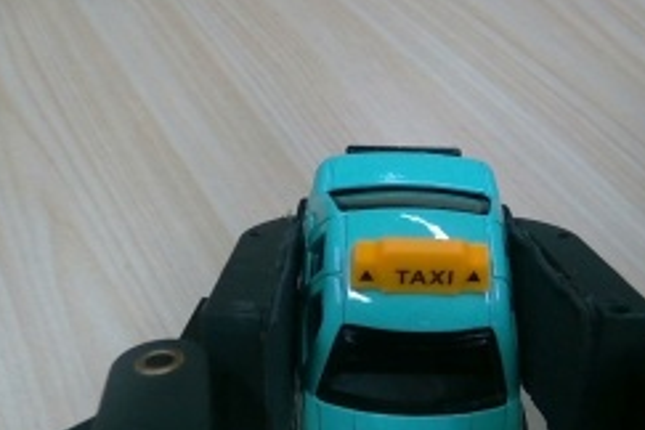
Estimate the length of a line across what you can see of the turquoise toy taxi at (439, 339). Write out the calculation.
Physical size ≈ 2.8 cm
Edges: (303, 339), (516, 339)
Size in pixels = 516 − 303 = 213 px
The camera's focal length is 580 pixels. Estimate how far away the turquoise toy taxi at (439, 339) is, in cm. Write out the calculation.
Distance from the camera = focal length × physical size ÷ size in pixels = 580 × 2.8 ÷ 213 = 7.6 cm
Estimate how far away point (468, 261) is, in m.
0.073
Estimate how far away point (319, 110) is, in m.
0.187
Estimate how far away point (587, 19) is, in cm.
21.1
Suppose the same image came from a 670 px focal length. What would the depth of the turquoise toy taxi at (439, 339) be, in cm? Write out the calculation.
Distance from the camera = focal length × physical size ÷ size in pixels = 670 × 2.8 ÷ 213 = 8.8 cm
